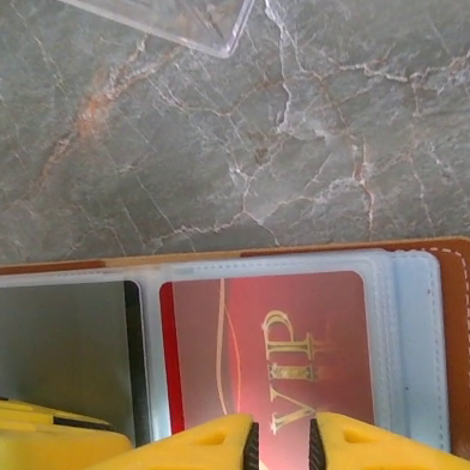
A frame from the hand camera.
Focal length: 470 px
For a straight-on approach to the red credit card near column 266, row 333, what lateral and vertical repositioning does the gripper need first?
left 4 mm and up 8 mm
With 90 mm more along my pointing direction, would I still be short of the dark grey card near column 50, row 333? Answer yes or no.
no
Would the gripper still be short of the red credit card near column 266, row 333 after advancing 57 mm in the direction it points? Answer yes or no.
no
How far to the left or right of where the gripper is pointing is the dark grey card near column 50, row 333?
left 67 mm
